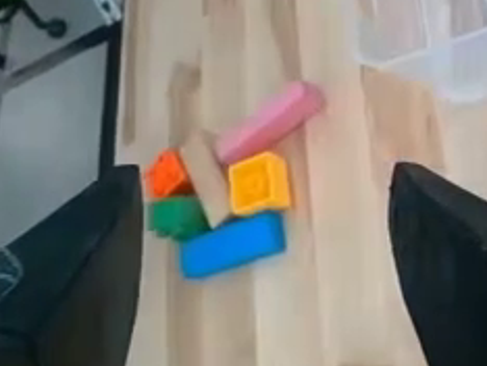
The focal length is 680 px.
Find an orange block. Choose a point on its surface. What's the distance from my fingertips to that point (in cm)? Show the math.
Where the fingertips would meet: pixel (282, 200), depth ≈ 10.9 cm
Orange block: pixel (259, 175), depth ≈ 42.5 cm
Ahead = object depth − fingertip depth = 42.5 − 10.9 = 31.6 cm
Right of the fingertips ≈ 1.6 cm
Down from the fingertips ≈ 3.8 cm
Distance = √(ahead² + right² + down²) = √(31.6² + 1.6² + 3.8²) = 31.9 cm
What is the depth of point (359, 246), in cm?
38.5
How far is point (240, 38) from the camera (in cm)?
51.4
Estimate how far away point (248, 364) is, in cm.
40.7
